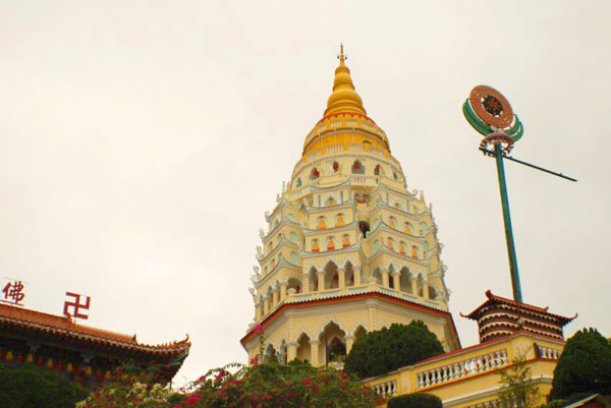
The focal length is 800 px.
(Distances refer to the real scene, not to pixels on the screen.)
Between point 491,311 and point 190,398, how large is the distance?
12371mm

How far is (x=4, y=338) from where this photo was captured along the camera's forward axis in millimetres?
26828

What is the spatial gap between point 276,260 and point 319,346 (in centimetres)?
784

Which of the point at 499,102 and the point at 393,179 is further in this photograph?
the point at 393,179

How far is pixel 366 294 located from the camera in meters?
43.0

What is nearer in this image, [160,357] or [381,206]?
[160,357]

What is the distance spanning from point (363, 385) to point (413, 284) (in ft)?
76.7

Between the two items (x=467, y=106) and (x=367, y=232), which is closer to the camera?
(x=467, y=106)

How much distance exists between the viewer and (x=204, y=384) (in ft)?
69.8

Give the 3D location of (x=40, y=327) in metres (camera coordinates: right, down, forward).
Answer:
(-8.88, 4.13, 26.66)

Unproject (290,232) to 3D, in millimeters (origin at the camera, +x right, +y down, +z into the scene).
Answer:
(-928, 1793, 50062)

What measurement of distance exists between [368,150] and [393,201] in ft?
14.5

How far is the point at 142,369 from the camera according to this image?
92.3ft

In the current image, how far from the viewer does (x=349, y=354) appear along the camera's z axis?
3180 centimetres

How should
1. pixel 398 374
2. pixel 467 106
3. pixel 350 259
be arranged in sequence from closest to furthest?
pixel 398 374
pixel 467 106
pixel 350 259

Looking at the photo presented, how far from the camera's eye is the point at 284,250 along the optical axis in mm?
49031

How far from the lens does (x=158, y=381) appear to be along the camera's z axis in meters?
29.3

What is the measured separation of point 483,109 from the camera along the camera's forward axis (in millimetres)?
37875

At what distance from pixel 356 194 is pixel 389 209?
286 centimetres

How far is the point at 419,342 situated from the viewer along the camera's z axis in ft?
99.7

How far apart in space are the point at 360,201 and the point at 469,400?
92.1 feet

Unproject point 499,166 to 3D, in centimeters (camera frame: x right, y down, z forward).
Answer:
(881, -171, 3616)

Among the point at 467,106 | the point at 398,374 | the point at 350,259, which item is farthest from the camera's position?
the point at 350,259
